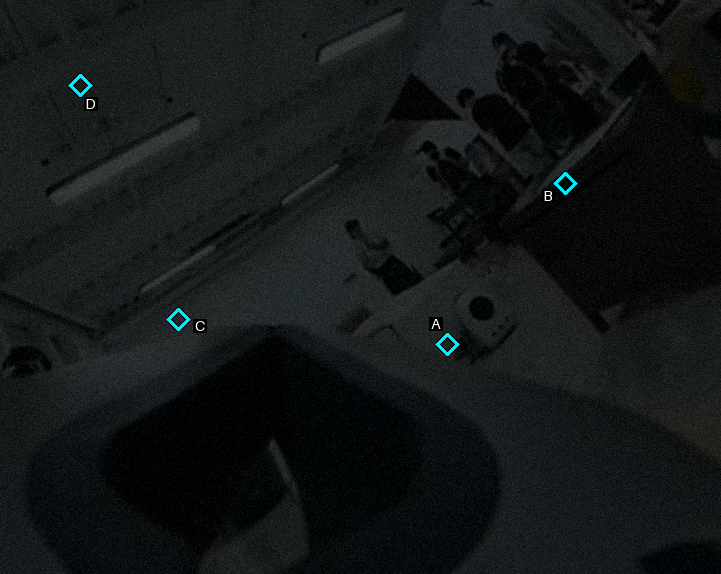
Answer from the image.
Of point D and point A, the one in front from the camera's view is point D.
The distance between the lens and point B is 1.48m.
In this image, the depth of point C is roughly 4.52m.
